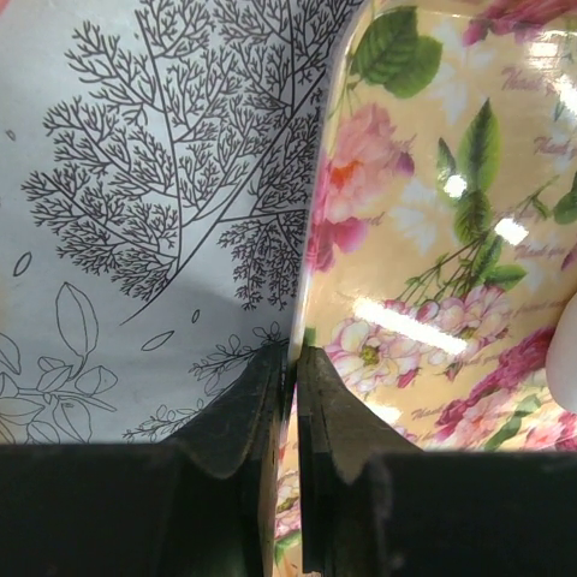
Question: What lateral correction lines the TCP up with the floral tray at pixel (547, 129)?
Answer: right: 2.9 in

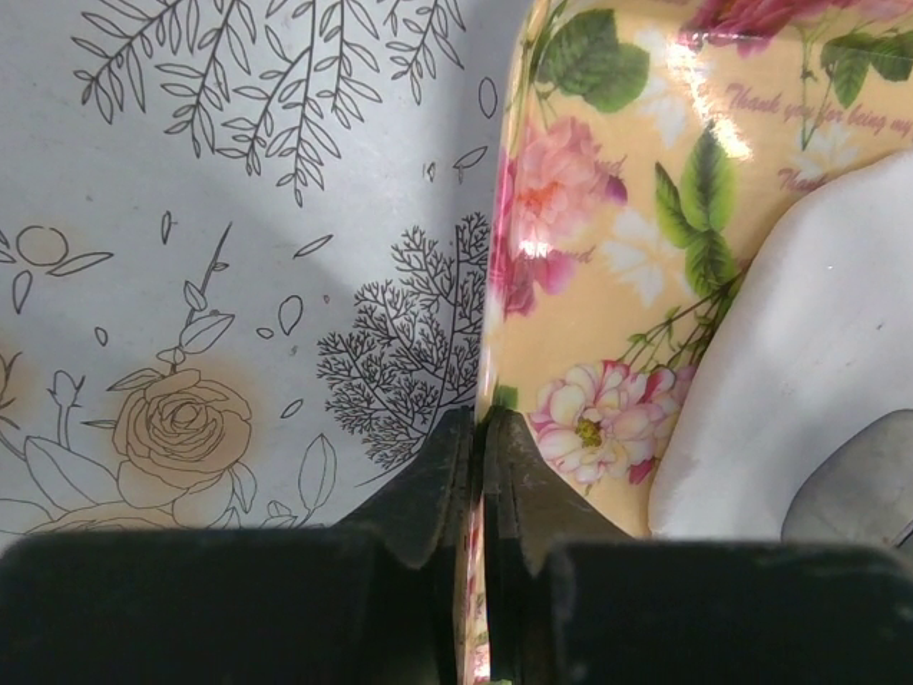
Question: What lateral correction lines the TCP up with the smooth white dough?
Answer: right: 4.0 in

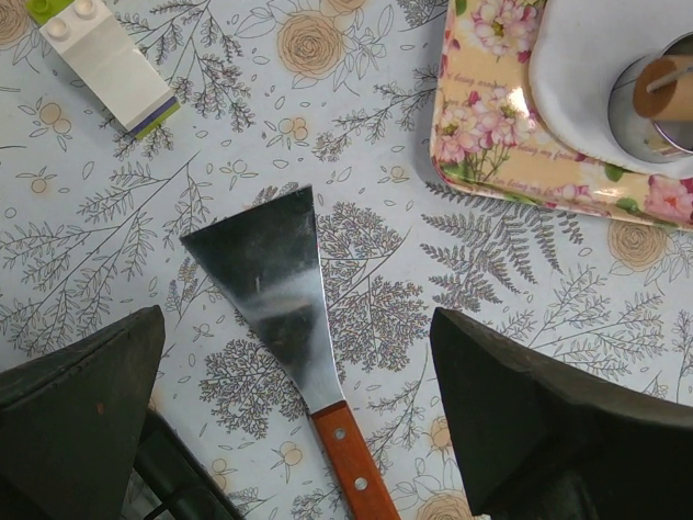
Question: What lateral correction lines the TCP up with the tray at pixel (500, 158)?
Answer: right: 4.8 in

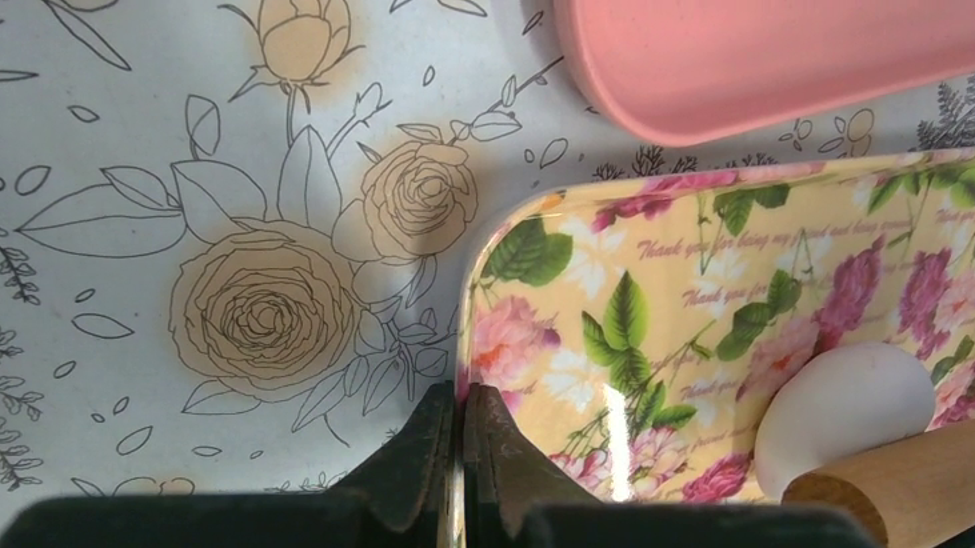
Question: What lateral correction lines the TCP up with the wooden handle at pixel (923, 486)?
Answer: right: 5.6 in

